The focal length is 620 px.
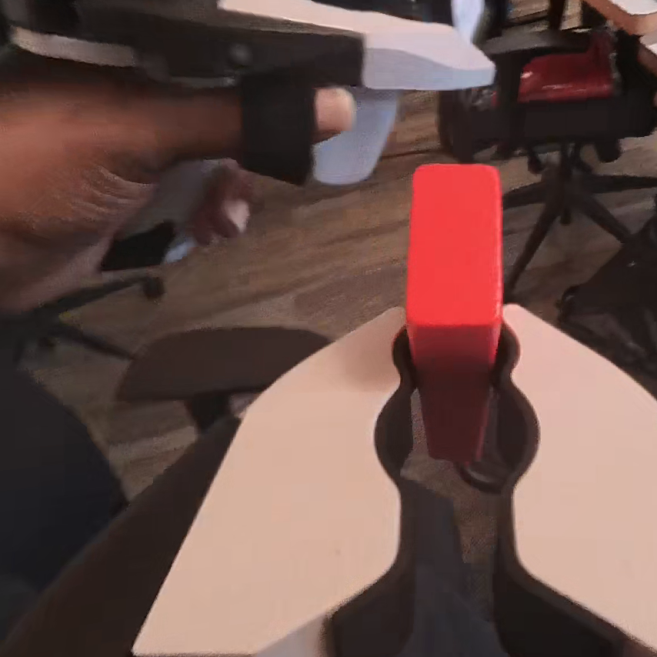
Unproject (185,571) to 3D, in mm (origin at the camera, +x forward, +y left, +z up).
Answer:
(76, 16, -28)

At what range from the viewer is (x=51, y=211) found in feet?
0.672

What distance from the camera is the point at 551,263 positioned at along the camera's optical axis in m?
1.727

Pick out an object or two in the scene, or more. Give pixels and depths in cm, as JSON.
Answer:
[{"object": "red block", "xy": [455, 248], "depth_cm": 9.6}]

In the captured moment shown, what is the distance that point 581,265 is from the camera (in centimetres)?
167.8

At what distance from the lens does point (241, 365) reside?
2.290 feet

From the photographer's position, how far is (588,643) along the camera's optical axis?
0.198 feet

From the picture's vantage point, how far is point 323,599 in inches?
2.70

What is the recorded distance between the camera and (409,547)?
0.074 metres

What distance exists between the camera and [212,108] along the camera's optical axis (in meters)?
0.200
